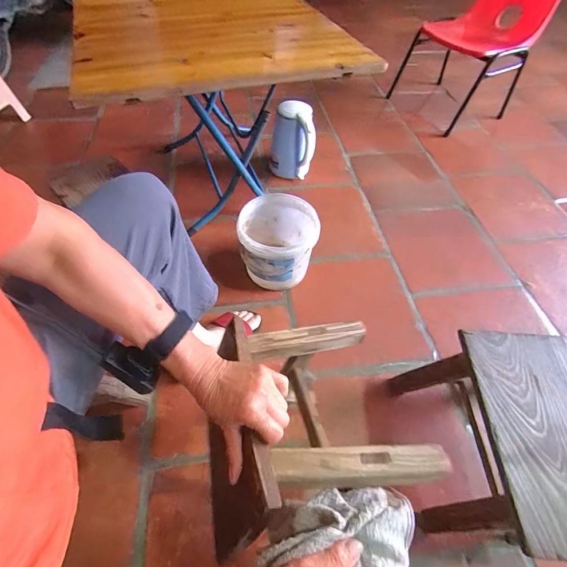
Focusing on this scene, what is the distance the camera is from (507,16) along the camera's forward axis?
57.24 inches

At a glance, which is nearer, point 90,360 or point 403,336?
point 90,360

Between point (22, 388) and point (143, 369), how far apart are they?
17.2 cm

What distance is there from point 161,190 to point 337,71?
1.610 ft

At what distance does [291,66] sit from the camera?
0.725 meters

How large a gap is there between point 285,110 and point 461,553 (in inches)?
46.16

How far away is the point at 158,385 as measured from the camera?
0.741 meters

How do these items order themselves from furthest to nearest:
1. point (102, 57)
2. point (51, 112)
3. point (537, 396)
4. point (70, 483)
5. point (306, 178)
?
point (51, 112) > point (306, 178) > point (102, 57) > point (537, 396) > point (70, 483)

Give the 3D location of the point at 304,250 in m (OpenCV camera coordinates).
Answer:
(0.048, -0.084, 0.783)

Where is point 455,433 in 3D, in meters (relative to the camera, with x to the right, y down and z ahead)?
(0.373, 0.324, 0.744)

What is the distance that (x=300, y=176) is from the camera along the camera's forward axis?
1195 millimetres

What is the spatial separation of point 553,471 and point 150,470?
67.1cm

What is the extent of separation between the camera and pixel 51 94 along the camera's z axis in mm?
1554

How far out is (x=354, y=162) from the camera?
4.459 feet

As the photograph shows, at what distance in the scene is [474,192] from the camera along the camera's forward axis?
1.277 m

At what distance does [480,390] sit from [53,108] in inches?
81.16

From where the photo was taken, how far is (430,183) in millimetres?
1279

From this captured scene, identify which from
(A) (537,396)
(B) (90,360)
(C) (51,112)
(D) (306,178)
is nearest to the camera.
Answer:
(B) (90,360)

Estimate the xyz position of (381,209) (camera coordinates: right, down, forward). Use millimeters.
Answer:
(360, -277, 1195)

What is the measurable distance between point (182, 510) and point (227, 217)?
787mm

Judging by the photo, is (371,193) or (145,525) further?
(371,193)

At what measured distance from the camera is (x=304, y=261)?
0.839 meters

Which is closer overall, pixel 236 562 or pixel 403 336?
pixel 236 562
